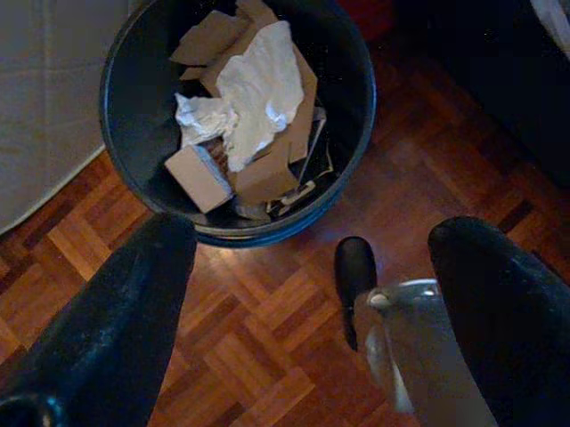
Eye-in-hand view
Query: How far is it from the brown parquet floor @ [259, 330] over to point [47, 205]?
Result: 42.2 cm
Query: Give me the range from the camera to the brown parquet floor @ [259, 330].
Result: 60.4 cm
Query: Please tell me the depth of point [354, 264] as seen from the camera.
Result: 56.7 cm
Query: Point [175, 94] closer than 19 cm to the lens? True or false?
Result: false
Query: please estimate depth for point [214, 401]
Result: 60.5 cm
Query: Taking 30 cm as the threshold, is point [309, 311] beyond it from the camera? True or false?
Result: true
